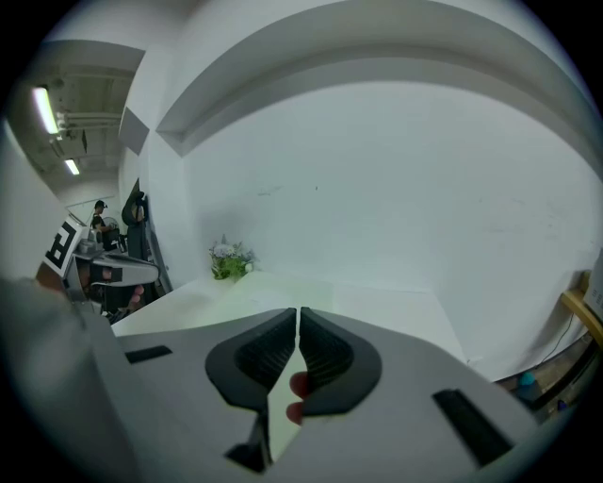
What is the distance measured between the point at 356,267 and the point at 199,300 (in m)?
0.483

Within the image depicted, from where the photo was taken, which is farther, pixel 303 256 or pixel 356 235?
pixel 303 256

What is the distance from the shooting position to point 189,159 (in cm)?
56.5

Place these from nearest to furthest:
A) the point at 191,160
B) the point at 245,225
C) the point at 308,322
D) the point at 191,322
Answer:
the point at 308,322 < the point at 191,322 < the point at 245,225 < the point at 191,160

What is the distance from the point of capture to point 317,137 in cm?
32.8

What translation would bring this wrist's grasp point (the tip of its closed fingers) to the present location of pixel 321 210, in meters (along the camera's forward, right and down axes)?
(0.271, 0.059, -0.129)

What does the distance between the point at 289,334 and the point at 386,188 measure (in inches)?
13.76

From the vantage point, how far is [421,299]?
0.297 m

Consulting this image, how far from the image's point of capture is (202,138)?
1.623 feet

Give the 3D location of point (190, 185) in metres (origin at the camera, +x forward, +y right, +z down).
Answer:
(0.600, -0.576, -0.276)

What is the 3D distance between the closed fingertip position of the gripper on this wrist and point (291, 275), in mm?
375

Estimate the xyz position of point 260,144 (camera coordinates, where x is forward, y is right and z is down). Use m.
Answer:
(0.396, -0.133, -0.299)

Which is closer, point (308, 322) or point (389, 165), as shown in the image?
point (308, 322)

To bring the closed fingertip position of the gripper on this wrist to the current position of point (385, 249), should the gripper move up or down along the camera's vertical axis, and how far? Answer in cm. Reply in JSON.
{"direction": "up", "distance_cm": 2.6}

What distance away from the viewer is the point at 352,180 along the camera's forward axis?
326 millimetres

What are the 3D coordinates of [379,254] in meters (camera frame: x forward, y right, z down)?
(0.345, 0.200, 0.040)

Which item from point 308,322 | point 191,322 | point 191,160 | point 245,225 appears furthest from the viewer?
point 191,160

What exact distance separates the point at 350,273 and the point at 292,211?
0.804 feet

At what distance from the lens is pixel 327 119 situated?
0.996 feet

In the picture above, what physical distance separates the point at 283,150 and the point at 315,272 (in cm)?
37.7

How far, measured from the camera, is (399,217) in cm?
30.2

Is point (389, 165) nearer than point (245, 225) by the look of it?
Yes

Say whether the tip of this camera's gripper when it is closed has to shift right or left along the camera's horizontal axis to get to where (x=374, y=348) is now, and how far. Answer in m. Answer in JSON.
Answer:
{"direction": "right", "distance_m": 0.041}

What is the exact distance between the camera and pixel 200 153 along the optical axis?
1.707 feet

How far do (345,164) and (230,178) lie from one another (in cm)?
40.9

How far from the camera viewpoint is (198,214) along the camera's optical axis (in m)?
0.620

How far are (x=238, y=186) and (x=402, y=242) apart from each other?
54.1 cm
